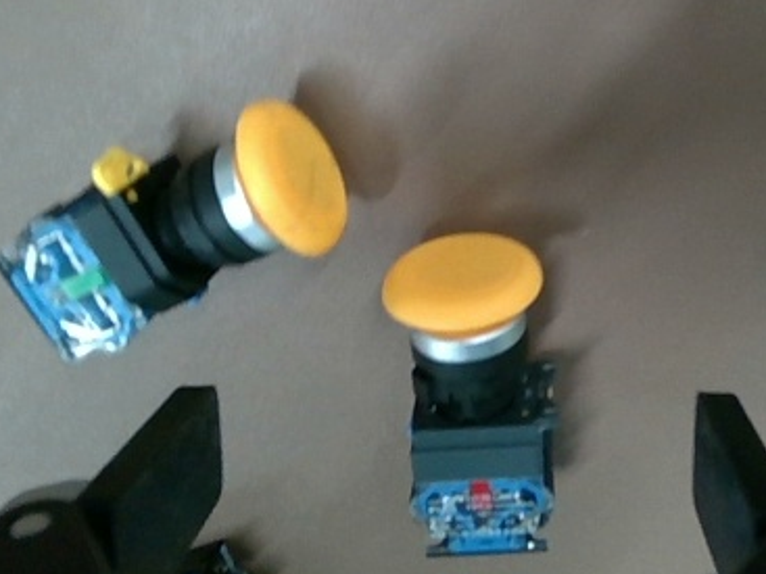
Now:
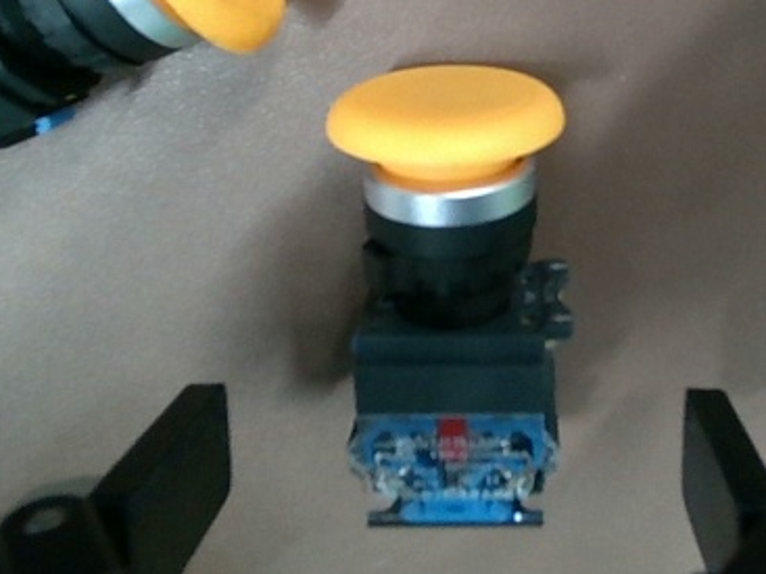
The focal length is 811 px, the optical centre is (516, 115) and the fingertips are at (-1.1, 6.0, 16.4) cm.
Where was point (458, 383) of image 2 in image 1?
[480, 460]
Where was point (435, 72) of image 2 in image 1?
[454, 243]
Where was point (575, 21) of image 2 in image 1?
[554, 191]
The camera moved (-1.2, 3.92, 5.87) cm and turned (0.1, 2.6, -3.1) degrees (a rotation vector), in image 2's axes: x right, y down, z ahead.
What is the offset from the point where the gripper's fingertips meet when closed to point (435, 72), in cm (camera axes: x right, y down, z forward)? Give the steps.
In image 1: (454, 243)
Lens distortion: small
With the camera's turn undone = (454, 243) rotated by (-0.1, -2.6, 3.1) degrees = (410, 241)
Shift in y = 241 - 72 = 169 px
Pixels from centre = 241 - 115 = 126 px
Depth = (focal length * move down - pixels from centre * move ahead) / shift = (811 * 3.92 - 126 * 5.87) / 169 = (3179.12 - 739.62) / 169 = 2439.5 / 169 = 14.4 cm
Right of the camera = (x - centre x) * depth / focal length = (435 - 516) * 14.4 / 811 = -1.4 cm
Down from the camera = (y - centre y) * depth / focal length = (72 - 115) * 14.4 / 811 = -0.8 cm
Offset = (right, down, depth) - fingertips = (-1.4, -0.8, 14.4) - (-1.1, 6.0, 16.4) = (-0.3, -6.8, -2.0) cm
Between the fingers? no
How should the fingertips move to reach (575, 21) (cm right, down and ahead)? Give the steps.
In image 1: (554, 191)
Lens distortion: small
With the camera's turn undone = (554, 191) rotated by (-0.1, -2.6, 3.1) degrees = (513, 193)
Shift in y = 193 - 21 = 172 px
Pixels from centre = 193 - 115 = 78 px
Depth = (focal length * move down - pixels from centre * move ahead) / shift = (811 * 3.92 - 78 * 5.87) / 172 = (3179.12 - 457.86) / 172 = 2721.26 / 172 = 15.8 cm
Right of the camera = (x - centre x) * depth / focal length = (575 - 516) * 15.8 / 811 = 1.1 cm
Down from the camera = (y - centre y) * depth / focal length = (21 - 115) * 15.8 / 811 = -1.8 cm
Offset = (right, down, depth) - fingertips = (1.1, -1.8, 15.8) - (-1.1, 6.0, 16.4) = (2.2, -7.8, -0.6) cm
Between the fingers? no
